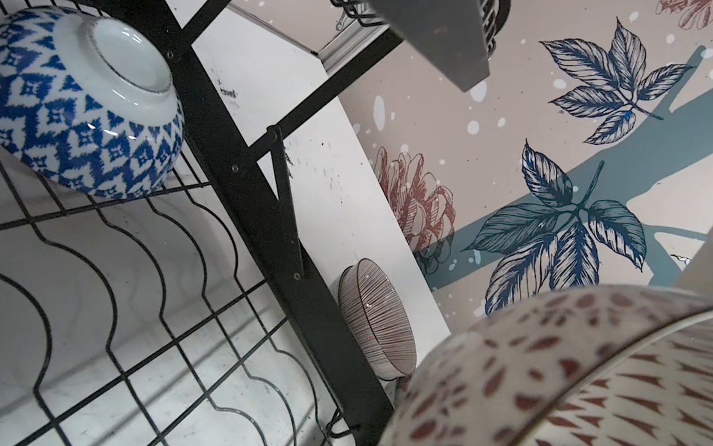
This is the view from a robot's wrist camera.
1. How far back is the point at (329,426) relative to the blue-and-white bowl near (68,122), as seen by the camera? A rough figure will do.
12 centimeters
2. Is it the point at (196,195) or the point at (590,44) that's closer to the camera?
The point at (196,195)
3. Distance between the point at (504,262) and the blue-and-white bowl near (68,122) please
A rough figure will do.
69 centimeters
